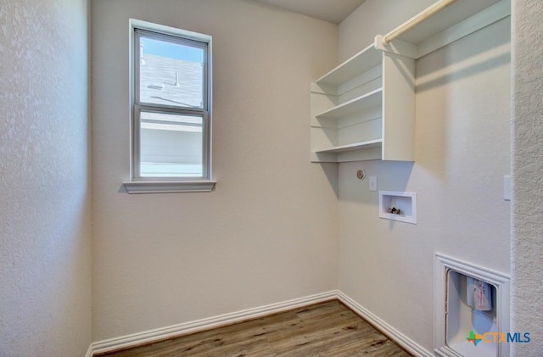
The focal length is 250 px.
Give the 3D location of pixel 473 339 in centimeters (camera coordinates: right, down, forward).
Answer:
(119, 95, 147)

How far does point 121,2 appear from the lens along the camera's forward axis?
1.73 metres

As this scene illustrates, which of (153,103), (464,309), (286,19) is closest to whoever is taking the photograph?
(464,309)

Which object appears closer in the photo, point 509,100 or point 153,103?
point 509,100

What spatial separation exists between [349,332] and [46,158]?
2.20 m

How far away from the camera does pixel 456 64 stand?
1.46m

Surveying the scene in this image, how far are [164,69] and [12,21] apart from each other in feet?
3.93

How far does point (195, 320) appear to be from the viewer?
1951 mm

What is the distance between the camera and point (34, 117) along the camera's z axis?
948 mm

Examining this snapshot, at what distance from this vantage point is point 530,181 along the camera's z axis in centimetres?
67

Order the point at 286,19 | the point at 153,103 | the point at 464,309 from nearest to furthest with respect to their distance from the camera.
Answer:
1. the point at 464,309
2. the point at 153,103
3. the point at 286,19

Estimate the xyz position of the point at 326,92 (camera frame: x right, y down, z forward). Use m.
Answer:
(0.52, -0.83, 2.37)

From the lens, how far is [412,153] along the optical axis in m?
1.69

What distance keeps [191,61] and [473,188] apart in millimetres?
2131

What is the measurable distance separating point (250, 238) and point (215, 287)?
1.56 feet

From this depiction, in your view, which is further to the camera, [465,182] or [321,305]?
[321,305]

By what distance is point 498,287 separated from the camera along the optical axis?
125 cm

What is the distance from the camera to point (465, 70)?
141cm

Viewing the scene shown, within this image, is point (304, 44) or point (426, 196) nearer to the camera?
point (426, 196)

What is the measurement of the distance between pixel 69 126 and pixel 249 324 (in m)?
1.87

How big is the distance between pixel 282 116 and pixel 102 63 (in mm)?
1381

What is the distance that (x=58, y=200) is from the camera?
3.89ft

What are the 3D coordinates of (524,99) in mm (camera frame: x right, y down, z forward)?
(702, -219, 688)
